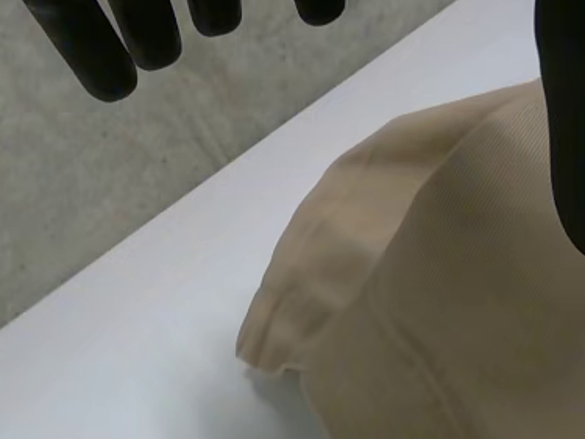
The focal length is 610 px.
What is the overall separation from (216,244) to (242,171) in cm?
11.4

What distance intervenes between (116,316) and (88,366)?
0.152 ft

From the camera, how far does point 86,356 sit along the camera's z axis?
43.3 centimetres

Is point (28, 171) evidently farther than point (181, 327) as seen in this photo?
Yes

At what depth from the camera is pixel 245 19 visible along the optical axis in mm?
589

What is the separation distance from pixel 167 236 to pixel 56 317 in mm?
109

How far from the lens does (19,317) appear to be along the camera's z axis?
541 mm

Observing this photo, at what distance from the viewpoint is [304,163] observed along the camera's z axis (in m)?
0.51

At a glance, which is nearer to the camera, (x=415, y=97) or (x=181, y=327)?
(x=181, y=327)

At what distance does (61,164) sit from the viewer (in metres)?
0.54

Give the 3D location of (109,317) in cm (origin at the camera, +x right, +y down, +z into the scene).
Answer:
(-13.5, 7.3, 46.1)

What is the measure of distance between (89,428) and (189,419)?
3.05 inches

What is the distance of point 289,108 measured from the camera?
2.056ft

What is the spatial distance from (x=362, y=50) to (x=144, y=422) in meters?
0.45

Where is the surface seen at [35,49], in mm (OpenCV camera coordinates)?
(-215, -142, 511)

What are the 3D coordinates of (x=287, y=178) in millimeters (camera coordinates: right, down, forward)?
(-4, -34, 505)

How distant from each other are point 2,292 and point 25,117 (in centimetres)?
15.2

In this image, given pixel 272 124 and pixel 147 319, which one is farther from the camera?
pixel 272 124

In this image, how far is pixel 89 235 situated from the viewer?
560mm

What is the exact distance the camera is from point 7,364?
480 mm

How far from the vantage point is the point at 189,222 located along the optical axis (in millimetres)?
531
